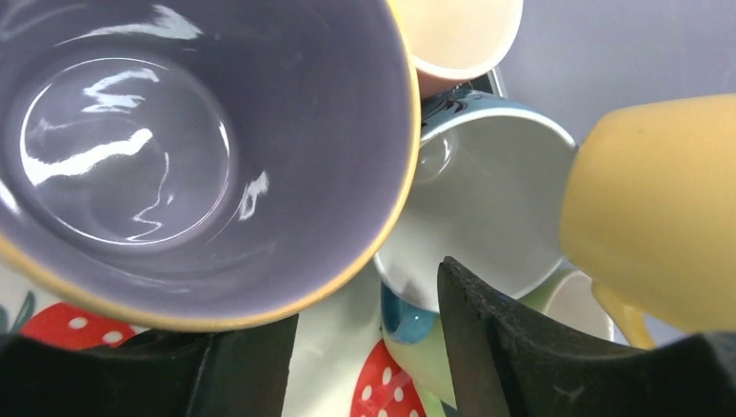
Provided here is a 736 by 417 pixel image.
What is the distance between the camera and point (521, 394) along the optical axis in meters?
0.07

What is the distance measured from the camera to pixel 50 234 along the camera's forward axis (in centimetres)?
13.6

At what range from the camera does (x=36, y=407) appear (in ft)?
0.12

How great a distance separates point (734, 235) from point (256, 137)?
147mm

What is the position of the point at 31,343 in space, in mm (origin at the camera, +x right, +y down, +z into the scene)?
(-31, 12, 37)

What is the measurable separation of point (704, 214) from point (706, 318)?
2.7 cm

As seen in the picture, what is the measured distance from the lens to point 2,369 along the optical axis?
0.03 metres

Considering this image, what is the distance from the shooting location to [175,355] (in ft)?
0.20

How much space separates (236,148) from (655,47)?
0.993ft

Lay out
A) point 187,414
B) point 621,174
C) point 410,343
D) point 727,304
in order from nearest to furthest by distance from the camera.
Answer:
1. point 187,414
2. point 727,304
3. point 621,174
4. point 410,343

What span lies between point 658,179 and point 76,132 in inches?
7.39

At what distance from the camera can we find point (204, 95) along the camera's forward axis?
0.16 metres

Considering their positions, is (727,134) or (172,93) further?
(172,93)

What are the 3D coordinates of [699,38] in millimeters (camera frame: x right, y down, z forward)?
(224, -115, 273)

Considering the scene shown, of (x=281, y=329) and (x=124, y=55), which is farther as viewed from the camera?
(x=124, y=55)

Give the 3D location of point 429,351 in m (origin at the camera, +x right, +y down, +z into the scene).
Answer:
(0.029, 0.068, 0.192)

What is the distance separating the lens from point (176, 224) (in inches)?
6.42

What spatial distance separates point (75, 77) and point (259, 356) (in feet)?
0.40

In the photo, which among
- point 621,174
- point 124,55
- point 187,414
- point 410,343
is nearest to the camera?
point 187,414

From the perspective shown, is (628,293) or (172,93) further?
(172,93)

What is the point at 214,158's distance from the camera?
0.558 ft

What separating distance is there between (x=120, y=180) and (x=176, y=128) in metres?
0.03

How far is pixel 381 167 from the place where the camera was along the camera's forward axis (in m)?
0.10
